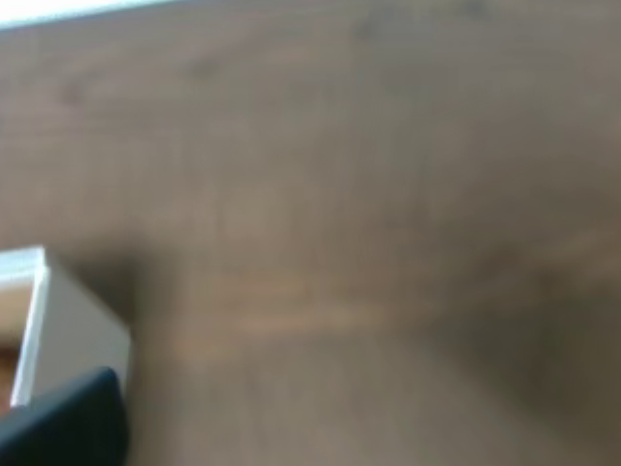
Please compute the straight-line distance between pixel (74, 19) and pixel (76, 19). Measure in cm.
I get 0.2 centimeters.
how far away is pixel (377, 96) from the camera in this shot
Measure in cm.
About 49.3 centimeters from the camera.
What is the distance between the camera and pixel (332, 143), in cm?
That's 47.8 centimeters.
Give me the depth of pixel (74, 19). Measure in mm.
The camera is 610 millimeters from pixel (74, 19).
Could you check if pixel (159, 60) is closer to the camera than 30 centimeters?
no
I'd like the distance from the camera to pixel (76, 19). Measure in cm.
The depth is 60.9 centimeters.
